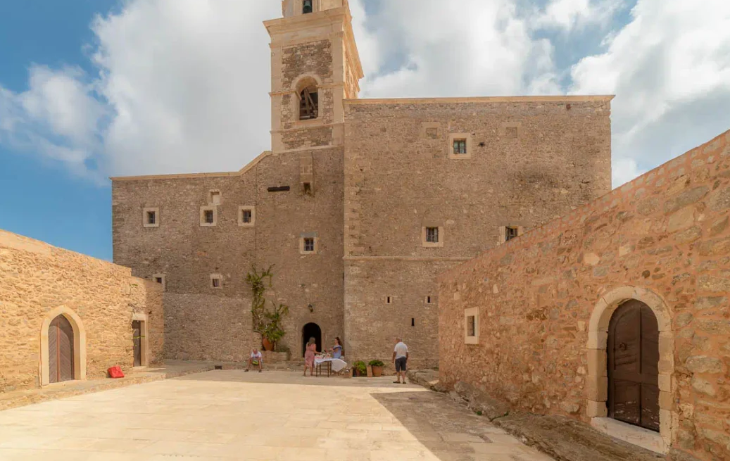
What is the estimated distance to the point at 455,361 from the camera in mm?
9978

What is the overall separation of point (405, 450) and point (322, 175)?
1496 centimetres

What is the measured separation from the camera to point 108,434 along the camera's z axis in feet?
18.4

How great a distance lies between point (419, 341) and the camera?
16302 mm

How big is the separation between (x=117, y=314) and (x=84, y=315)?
4.96ft

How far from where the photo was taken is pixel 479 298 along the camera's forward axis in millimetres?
8649

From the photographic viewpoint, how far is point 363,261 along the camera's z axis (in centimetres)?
1665

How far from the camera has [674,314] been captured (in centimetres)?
406

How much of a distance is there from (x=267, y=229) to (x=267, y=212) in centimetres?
80

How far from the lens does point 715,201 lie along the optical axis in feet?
12.1

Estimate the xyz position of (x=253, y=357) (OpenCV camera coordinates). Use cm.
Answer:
(-421, 473, 1560)

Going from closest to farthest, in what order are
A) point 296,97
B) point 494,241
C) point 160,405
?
point 160,405 < point 494,241 < point 296,97

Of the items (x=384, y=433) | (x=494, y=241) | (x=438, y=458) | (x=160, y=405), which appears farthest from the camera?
(x=494, y=241)

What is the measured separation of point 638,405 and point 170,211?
783 inches

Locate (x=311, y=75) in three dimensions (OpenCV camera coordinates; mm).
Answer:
(-2681, -7716, 20197)

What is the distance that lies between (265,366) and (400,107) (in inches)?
472

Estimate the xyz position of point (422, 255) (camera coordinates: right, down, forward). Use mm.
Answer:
(2265, 947, 16681)

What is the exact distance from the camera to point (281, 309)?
18.7 m

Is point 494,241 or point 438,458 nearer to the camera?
point 438,458

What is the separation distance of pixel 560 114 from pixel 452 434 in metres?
14.8

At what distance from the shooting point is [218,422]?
6415 millimetres

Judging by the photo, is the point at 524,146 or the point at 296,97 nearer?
the point at 524,146

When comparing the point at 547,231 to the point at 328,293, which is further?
the point at 328,293
